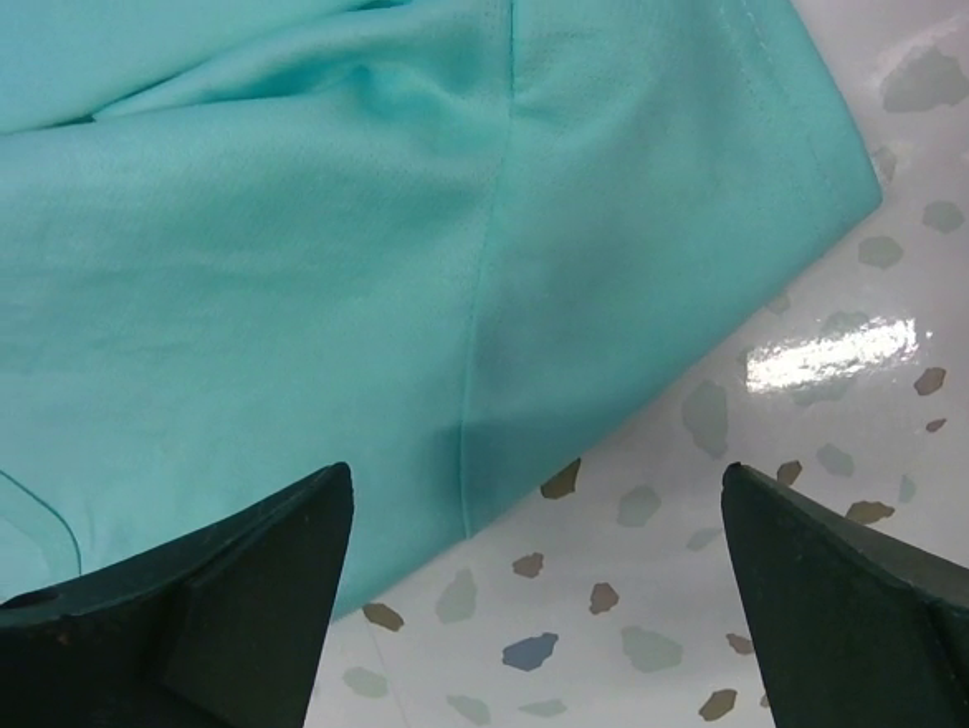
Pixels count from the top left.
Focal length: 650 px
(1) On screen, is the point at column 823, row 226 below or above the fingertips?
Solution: In the photo, the point at column 823, row 226 is above the fingertips.
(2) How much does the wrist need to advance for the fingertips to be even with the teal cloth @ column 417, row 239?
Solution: 63 mm more.
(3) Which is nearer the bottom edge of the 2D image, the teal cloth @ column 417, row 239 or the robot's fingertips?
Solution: The robot's fingertips are closer to the bottom edge than the teal cloth @ column 417, row 239.
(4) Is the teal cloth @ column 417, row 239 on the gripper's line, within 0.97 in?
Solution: no
